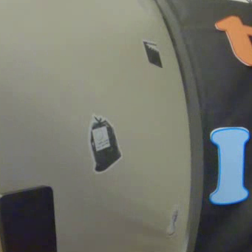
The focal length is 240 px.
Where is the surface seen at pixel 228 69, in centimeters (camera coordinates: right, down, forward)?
(35.7, -22.7, 74.4)

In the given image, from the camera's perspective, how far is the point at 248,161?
0.720 metres

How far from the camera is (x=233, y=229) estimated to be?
0.716 m

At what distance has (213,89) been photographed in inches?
29.53

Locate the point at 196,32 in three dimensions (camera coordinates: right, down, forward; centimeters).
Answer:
(26.9, -37.5, 76.4)

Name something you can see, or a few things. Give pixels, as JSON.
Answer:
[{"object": "dark strip", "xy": [196, 147]}, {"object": "black bar handle", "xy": [28, 250]}, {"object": "white shoe cabinet door", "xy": [44, 86]}]

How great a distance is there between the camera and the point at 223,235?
0.719 m

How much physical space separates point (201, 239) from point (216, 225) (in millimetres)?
76

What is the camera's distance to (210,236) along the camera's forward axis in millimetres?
725

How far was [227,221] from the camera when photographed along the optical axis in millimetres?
720

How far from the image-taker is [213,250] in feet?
2.366

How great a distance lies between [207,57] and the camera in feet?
2.482

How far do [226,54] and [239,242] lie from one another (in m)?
0.711
